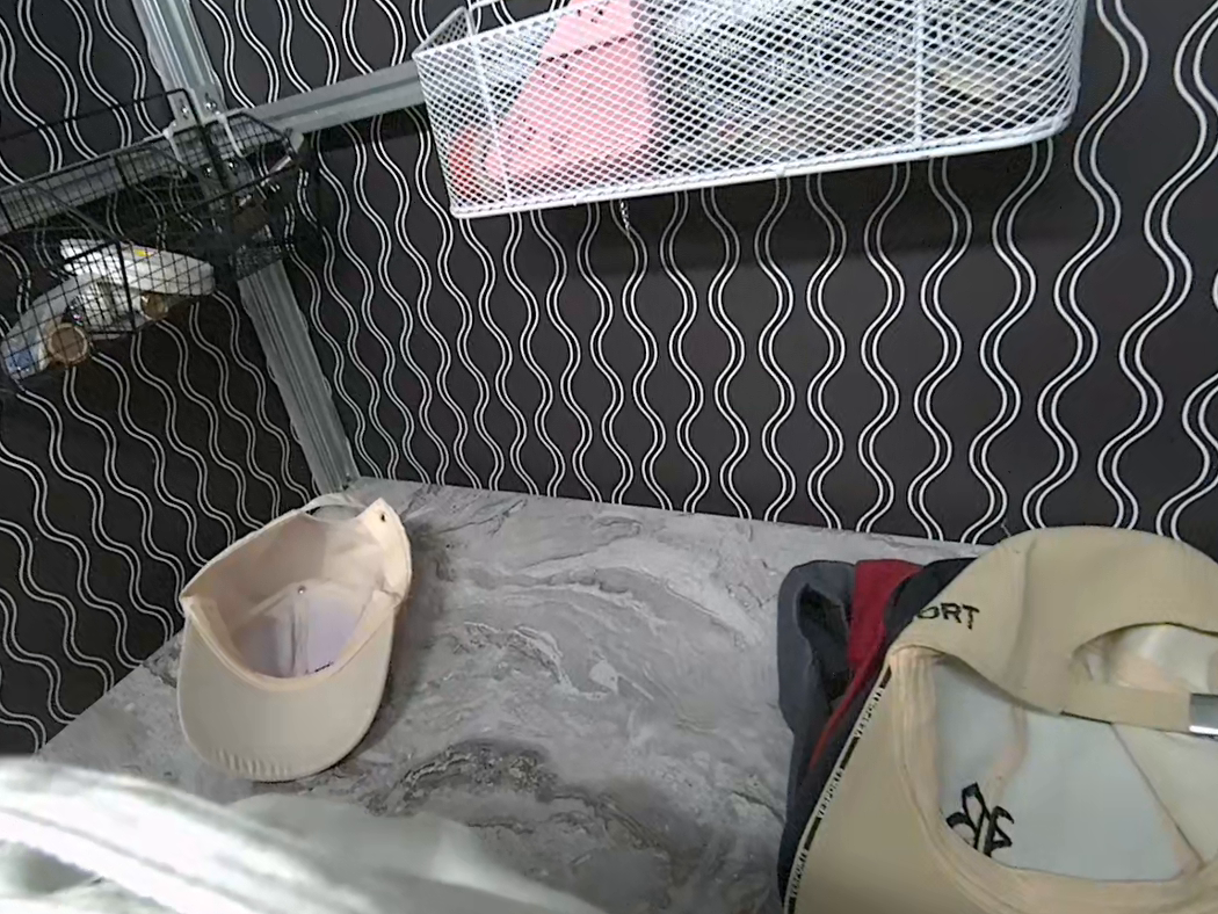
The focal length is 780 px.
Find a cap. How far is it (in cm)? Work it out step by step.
Location: (296, 602)
Edges: (185, 632), (392, 641)
Size in the image = √((392 − 185)² + (641 − 632)²) = 207 px
Physical size ≈ 18.2 cm
Distance = focal length × physical size ÷ size in the image = 780 × 18.2 ÷ 207 = 68.6 cm
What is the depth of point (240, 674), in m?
0.66
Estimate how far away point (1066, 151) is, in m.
0.50
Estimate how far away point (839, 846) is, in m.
0.34
